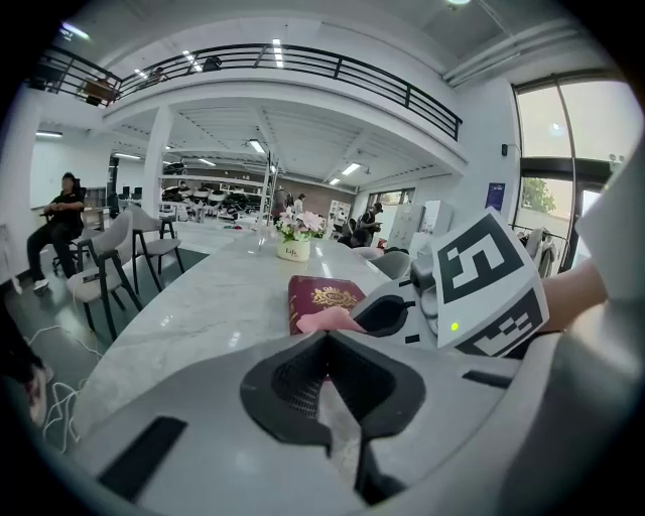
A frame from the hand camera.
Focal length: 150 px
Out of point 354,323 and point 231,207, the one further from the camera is point 231,207.
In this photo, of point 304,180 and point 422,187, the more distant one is point 304,180.
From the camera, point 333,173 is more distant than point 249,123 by 211 centimeters.
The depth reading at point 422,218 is 277 centimeters.
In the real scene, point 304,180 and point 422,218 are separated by 377 centimeters, point to point.
